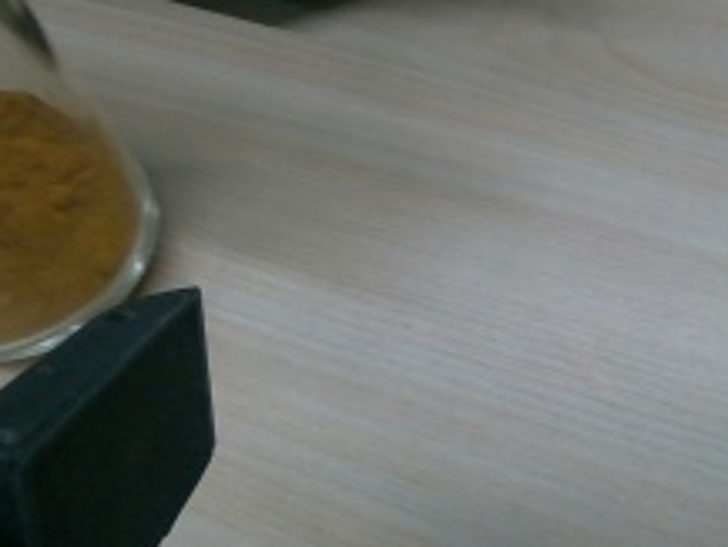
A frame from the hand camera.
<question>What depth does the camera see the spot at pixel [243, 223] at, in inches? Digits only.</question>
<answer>5.0</answer>
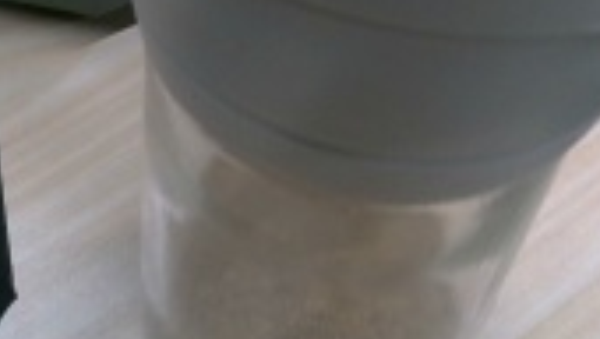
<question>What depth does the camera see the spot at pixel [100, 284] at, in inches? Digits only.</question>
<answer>6.3</answer>
